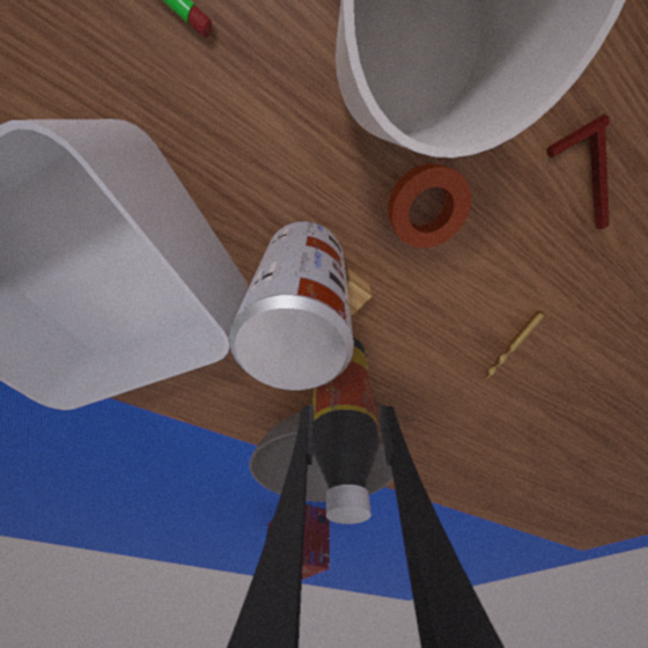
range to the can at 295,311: 12.8 centimetres
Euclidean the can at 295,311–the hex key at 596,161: 23.6 centimetres
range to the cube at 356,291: 23.2 centimetres
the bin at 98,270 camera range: 24.8 centimetres
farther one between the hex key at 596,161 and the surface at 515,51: the hex key at 596,161
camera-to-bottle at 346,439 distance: 20.2 centimetres
